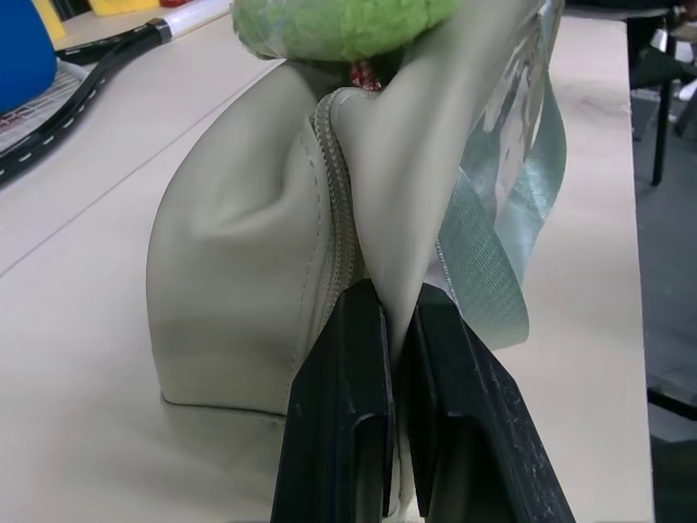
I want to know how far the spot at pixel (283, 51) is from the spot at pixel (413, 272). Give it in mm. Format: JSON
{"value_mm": 73}

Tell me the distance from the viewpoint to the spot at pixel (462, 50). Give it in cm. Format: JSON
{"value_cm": 9.6}

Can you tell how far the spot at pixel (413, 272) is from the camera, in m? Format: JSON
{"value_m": 0.076}

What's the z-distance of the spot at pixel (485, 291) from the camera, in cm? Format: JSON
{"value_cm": 12.2}

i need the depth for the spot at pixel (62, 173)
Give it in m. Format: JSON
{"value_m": 0.354}

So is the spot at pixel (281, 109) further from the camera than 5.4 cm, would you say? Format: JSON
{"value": true}

